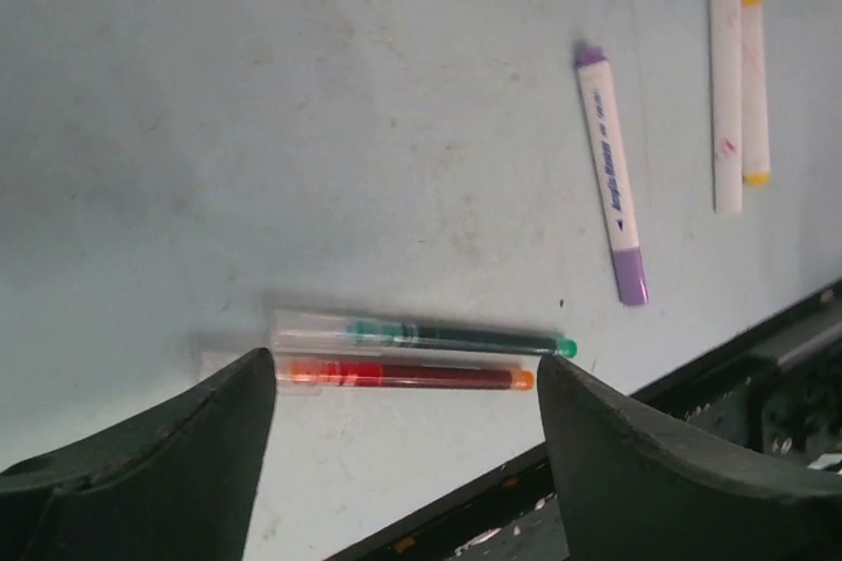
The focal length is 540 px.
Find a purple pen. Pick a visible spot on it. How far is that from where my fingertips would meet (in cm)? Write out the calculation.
Where the fingertips would meet: pixel (403, 369), depth ≈ 14.9 cm
Purple pen: pixel (593, 66), depth ≈ 23.6 cm
Forward = object depth - fingertip depth = 23.6 - 14.9 = 8.7 cm
Right of the fingertips ≈ 8.2 cm
Down from the fingertips ≈ -12.2 cm
Distance = sqrt(forward^2 + right^2 + down^2) = sqrt(8.7^2 + 8.2^2 + (-12.2)^2) = 17.1 cm
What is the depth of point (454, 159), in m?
0.22
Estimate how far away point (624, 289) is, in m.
0.27
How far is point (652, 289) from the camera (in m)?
0.28
